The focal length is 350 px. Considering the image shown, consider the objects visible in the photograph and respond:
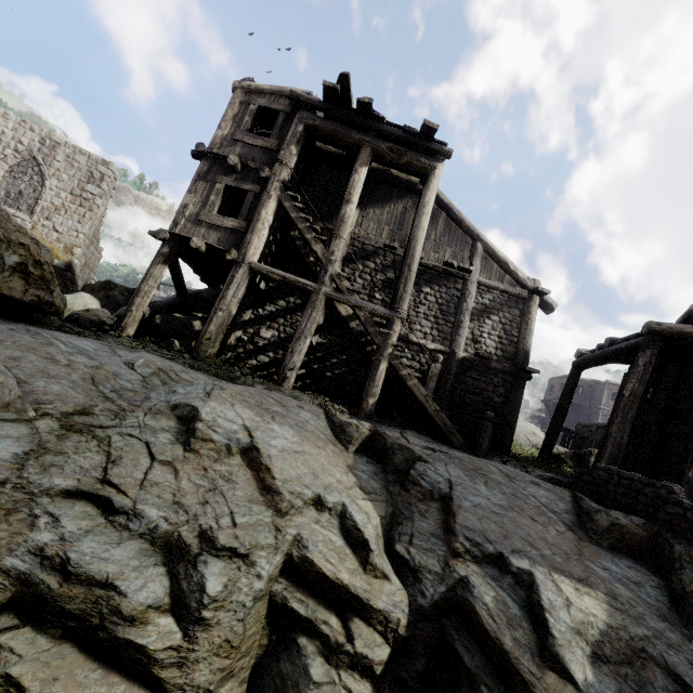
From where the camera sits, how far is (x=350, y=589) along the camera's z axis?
16.0 ft

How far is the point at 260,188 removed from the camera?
10.4 meters

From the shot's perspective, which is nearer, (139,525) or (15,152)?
(139,525)

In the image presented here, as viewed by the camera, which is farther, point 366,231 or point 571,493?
point 366,231

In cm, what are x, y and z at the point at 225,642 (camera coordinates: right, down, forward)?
(-144, 354, 414)

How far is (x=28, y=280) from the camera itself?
582 cm

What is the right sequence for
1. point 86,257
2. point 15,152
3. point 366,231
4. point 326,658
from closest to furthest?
point 326,658 < point 366,231 < point 15,152 < point 86,257

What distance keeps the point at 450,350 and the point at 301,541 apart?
347 inches

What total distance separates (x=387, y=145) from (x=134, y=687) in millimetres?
12554

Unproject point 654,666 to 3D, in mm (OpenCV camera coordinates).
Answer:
(4018, 4174, 4520)

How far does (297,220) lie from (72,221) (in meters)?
14.7

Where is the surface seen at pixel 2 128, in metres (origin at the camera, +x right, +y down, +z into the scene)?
(-16.14, -10.24, 16.27)

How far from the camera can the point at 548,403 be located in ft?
136

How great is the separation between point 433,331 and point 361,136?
6.69 meters

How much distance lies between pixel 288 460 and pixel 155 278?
23.3 feet

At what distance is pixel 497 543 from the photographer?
570cm

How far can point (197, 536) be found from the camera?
433 cm

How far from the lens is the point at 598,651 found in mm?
4539

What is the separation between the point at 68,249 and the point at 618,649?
2364 cm

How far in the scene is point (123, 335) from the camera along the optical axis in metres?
9.43

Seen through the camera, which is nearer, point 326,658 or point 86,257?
point 326,658

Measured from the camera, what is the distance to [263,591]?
4527 millimetres

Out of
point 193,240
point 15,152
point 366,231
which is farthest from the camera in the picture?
point 15,152
